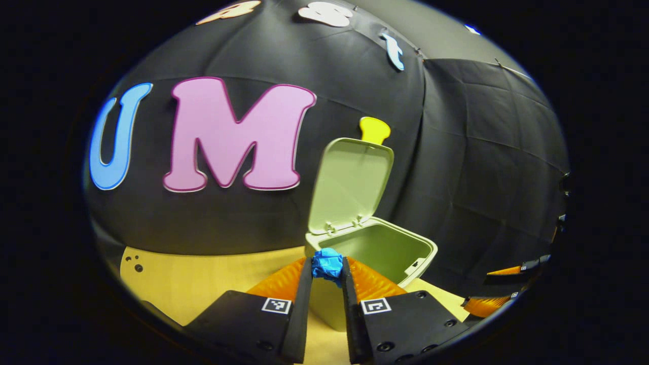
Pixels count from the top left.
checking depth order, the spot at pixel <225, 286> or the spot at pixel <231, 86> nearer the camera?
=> The spot at pixel <231, 86> is in front.
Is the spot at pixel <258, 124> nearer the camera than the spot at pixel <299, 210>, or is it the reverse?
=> The nearer one is the spot at pixel <258, 124>.
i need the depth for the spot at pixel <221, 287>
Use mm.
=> The camera is 324 millimetres from the spot at pixel <221, 287>.
